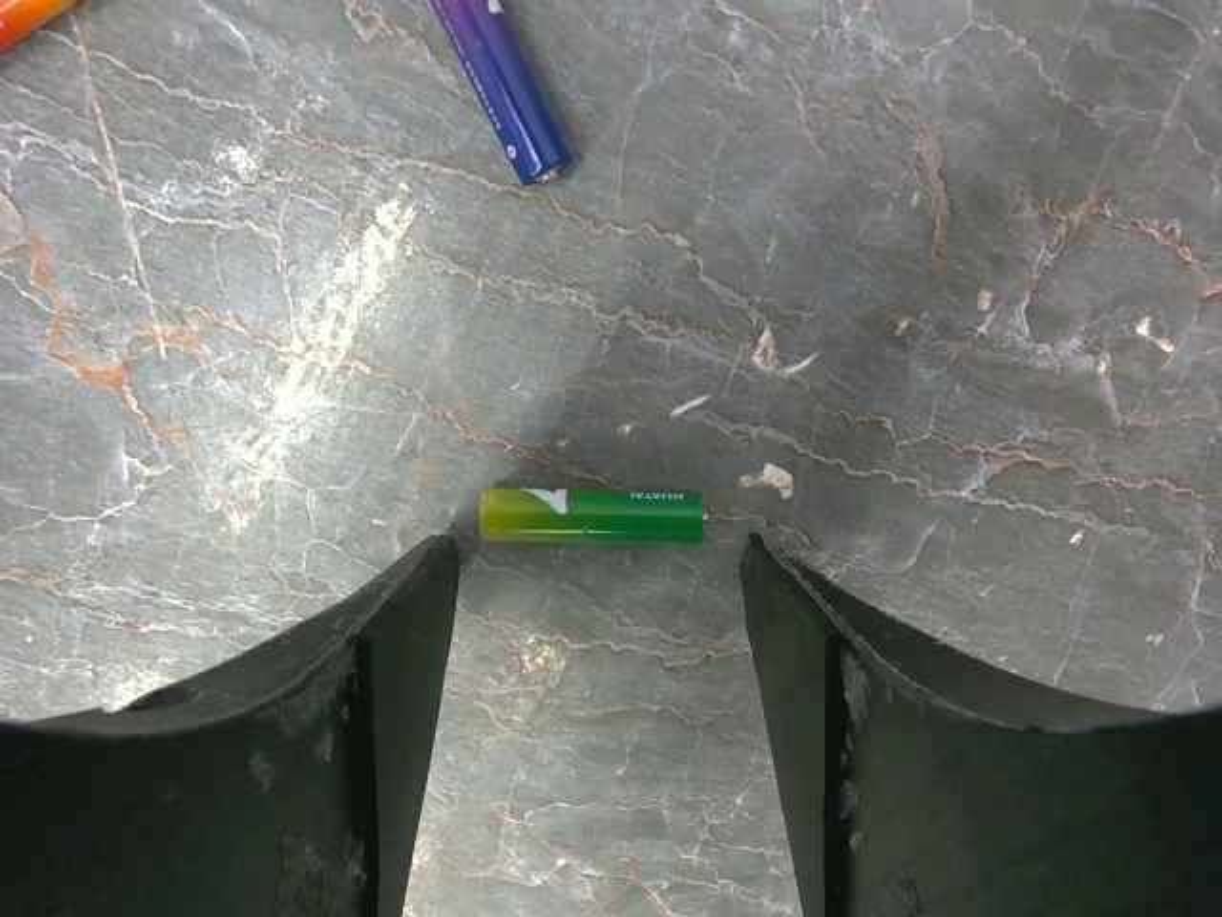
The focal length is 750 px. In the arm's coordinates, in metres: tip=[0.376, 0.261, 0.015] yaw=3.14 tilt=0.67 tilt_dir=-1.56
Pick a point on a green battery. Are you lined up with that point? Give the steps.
Green battery: pixel (590, 516)
Where the gripper would land if lowered vertically: (596, 545)
Offset right in the image ≈ -0.001 m
Offset up in the image ≈ 0.008 m
Image right, in the arm's axes = (cos(yaw), sin(yaw)) = (cos(3.14), sin(3.14)) = (-1.000, 0.002)
Image up, in the arm's axes = (-sin(yaw), cos(yaw)) = (-0.002, -1.000)
Move = offset right × image right + offset up × image up = -0.001 × (-1.000, 0.002) + 0.008 × (-0.002, -1.000) = (0.001, -0.008) m
Target = tip + move = (0.376, 0.261) + (0.001, -0.008) = (0.377, 0.253) m
Distance to move = √(0.001² + (-0.008)²) = 0.008 m
Lined up (within 0.02 m)? 0.008 < 0.02, so yes
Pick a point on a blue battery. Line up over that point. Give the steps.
Blue battery: pixel (503, 86)
Where the gripper would land if lowered vertically: (596, 545)
Offset right in the image ≈ -0.014 m
Offset up in the image ≈ 0.084 m
Image right, in the arm's axes = (cos(yaw), sin(yaw)) = (cos(3.14), sin(3.14)) = (-1.000, 0.002)
Image up, in the arm's axes = (-sin(yaw), cos(yaw)) = (-0.002, -1.000)
Move = offset right × image right + offset up × image up = -0.014 × (-1.000, 0.002) + 0.084 × (-0.002, -1.000) = (0.014, -0.084) m
Target = tip + move = (0.376, 0.261) + (0.014, -0.084) = (0.390, 0.177) m
Distance to move = √(0.014² + (-0.084)²) = 0.085 m
Already lined up (within 0.02 m)? 0.085 ≥ 0.02, so no
